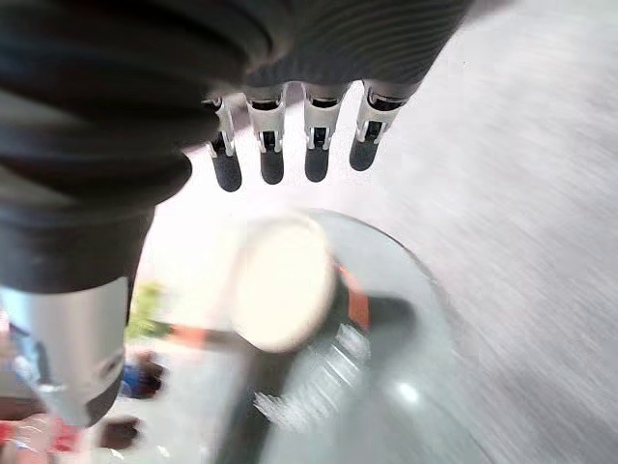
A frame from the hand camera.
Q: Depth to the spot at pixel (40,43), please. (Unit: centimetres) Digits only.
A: 3.6
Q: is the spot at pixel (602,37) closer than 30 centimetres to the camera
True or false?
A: false
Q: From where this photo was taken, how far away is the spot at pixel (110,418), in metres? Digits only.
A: 0.598
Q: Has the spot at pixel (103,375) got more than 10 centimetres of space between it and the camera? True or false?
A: false
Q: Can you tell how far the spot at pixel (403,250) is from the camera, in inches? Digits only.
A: 13.1
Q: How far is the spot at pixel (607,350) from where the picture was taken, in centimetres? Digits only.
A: 47.7
